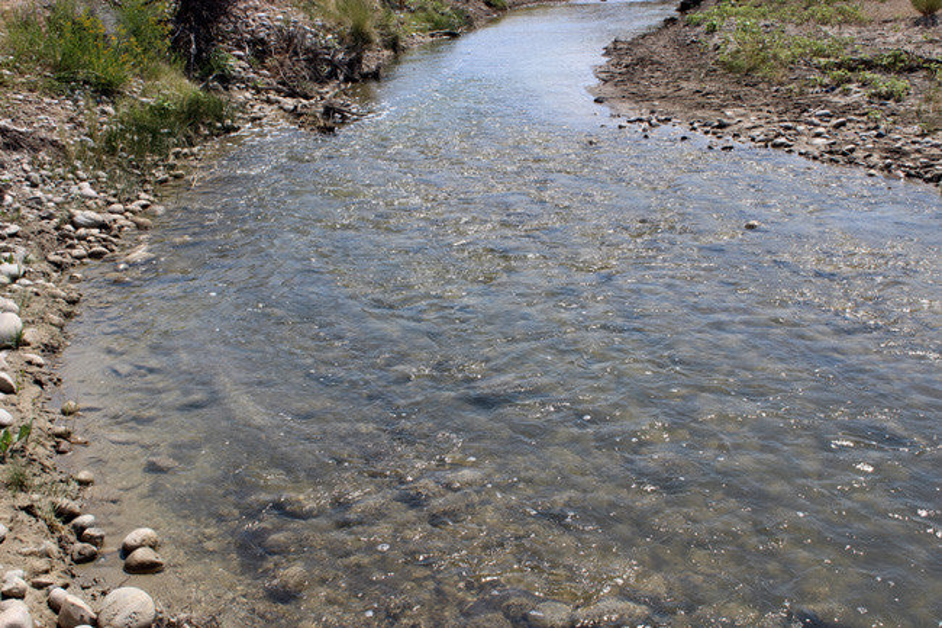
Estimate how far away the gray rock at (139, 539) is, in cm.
454.7
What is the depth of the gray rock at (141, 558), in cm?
439.3
